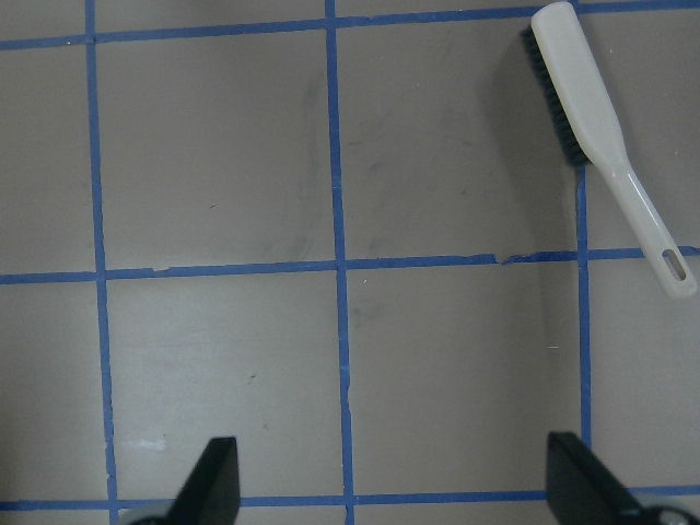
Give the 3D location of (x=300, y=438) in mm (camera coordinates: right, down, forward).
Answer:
(-57, 182, 514)

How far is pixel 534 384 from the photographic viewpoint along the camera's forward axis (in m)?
0.505

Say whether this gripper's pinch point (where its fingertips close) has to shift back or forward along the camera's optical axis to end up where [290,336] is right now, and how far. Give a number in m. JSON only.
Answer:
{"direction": "forward", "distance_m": 0.351}

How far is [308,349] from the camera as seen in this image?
1.675ft

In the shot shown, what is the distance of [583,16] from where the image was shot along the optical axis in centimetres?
49.1

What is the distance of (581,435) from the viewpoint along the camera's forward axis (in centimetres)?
50.5

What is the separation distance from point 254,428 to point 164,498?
12.0 centimetres

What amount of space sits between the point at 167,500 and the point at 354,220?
347 mm

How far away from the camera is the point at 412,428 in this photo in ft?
1.673

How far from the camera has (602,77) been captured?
49.3 cm

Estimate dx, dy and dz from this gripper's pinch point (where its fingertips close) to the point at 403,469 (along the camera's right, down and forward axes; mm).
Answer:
(36, 153, 352)

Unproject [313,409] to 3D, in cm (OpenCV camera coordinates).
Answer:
(-4.4, 15.3, 51.2)

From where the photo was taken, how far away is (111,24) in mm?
505

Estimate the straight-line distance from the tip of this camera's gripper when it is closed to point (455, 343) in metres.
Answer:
0.358

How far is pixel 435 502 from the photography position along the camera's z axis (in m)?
0.512

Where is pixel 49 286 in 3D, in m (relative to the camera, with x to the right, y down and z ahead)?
(-0.314, 0.028, 0.516)

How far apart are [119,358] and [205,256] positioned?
13.7 cm

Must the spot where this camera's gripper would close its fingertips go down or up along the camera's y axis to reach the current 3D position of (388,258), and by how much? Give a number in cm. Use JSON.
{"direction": "up", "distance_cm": 6.0}

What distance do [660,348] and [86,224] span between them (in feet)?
1.928

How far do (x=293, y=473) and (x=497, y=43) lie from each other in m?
0.475

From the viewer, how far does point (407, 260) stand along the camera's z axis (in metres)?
0.505

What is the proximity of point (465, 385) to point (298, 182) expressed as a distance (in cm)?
26.4
